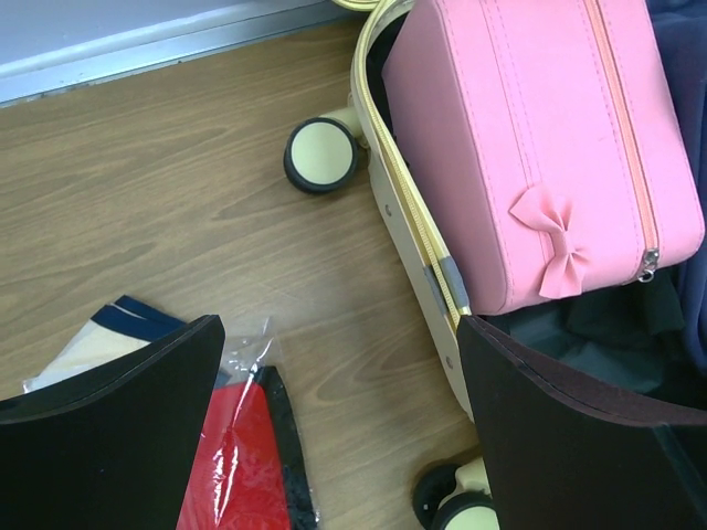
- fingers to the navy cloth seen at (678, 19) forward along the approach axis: 21.8 cm.
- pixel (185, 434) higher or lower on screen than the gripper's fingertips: Lower.
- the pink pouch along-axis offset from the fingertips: 13.8 cm.
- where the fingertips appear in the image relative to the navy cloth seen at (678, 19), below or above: Below.
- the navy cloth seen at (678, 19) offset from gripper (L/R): 21.3 cm right.
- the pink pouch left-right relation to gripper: Right.
